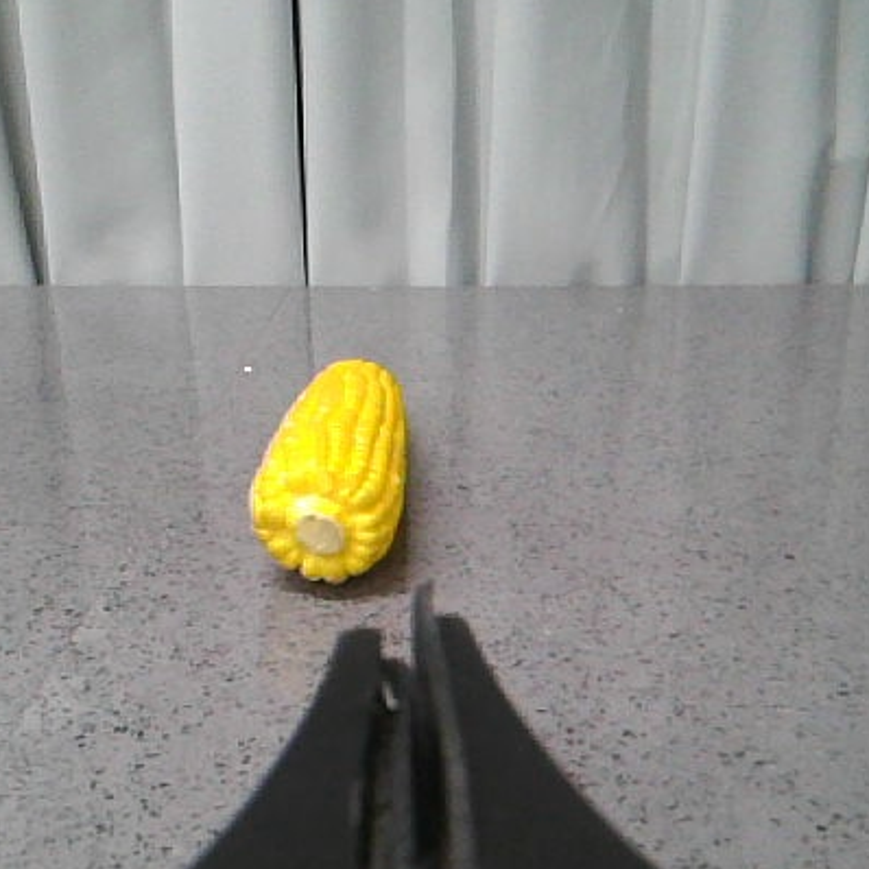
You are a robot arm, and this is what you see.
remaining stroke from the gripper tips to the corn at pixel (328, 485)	218 mm
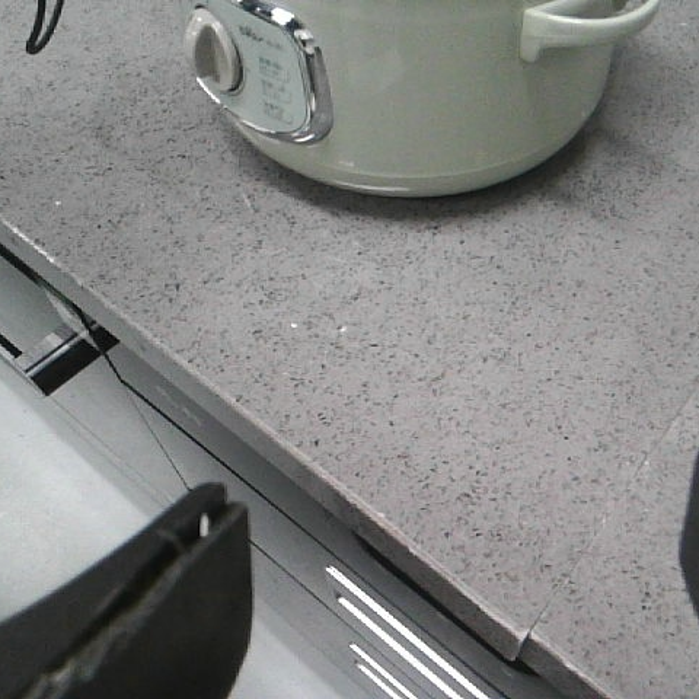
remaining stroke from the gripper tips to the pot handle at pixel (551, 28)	241 mm
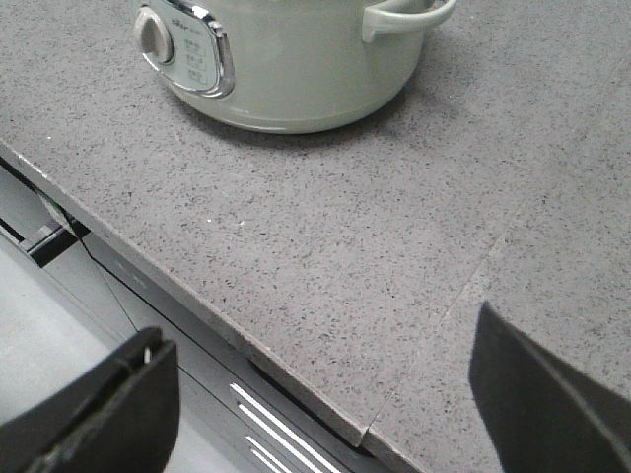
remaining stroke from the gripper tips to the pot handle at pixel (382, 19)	242 mm
